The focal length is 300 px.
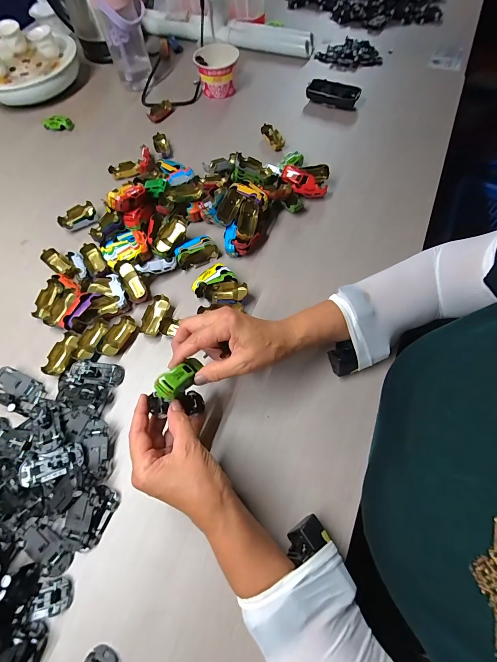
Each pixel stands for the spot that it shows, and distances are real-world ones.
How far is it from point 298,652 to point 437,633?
0.379 feet

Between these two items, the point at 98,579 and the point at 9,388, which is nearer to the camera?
the point at 98,579

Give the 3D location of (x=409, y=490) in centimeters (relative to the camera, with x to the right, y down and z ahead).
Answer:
(12.0, 11.9, 22.3)

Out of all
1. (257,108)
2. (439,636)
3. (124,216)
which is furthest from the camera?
(257,108)

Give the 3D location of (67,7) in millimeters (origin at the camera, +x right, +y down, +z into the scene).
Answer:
(-432, -775, 715)

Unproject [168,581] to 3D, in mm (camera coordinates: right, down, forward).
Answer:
(-87, 272, 325)

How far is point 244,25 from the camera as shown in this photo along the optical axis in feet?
2.194

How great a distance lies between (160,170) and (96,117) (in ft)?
0.856

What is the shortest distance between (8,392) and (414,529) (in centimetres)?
47.4

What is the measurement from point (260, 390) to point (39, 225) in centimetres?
50.5

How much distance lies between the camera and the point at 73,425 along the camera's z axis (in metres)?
0.371

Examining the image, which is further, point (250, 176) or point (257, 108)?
point (257, 108)

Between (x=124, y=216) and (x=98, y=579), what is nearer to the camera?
(x=98, y=579)

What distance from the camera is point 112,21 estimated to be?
587mm

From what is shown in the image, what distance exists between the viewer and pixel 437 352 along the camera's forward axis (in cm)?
26.1

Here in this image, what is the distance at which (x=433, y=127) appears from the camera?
0.589m

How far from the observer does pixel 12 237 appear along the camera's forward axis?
0.536 meters

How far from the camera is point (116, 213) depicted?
19.09 inches

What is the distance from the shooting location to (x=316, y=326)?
0.340 m

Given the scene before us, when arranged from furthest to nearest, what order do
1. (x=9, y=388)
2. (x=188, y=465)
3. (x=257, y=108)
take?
(x=257, y=108), (x=9, y=388), (x=188, y=465)

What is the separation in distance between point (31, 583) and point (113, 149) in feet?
2.379

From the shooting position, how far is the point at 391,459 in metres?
0.245

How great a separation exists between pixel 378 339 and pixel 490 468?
0.198 metres
